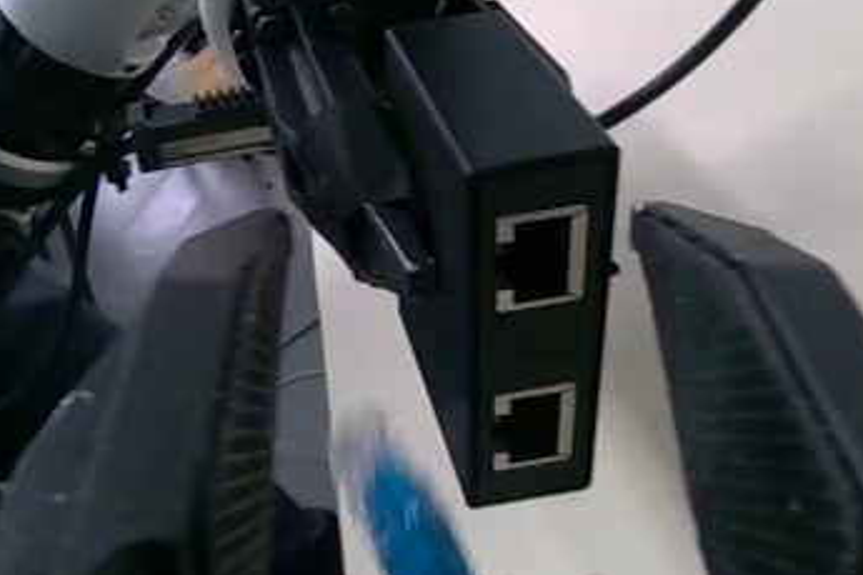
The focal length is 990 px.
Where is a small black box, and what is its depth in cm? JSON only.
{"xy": [516, 168], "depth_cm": 11.7}
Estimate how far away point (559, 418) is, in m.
0.14
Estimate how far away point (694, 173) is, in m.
0.32
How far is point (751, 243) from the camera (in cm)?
8.5
